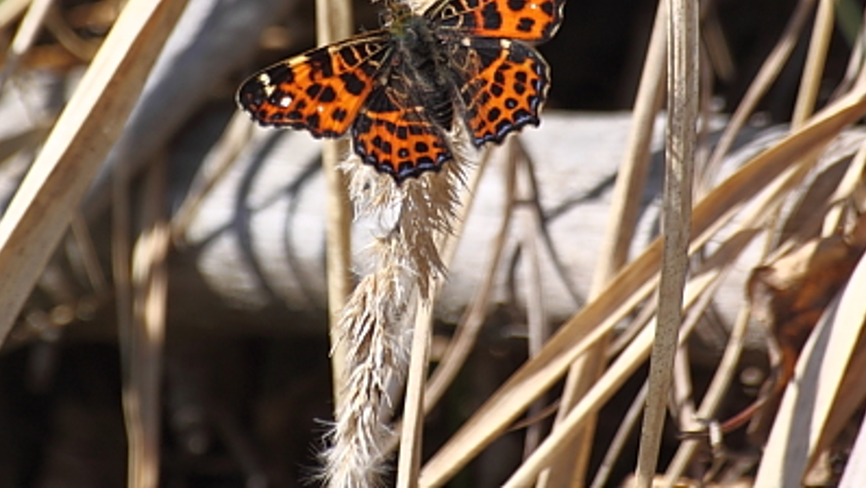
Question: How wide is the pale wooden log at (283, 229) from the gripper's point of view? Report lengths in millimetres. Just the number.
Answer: 25

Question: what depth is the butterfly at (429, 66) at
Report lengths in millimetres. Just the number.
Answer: 184

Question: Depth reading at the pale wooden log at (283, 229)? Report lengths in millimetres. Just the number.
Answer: 212

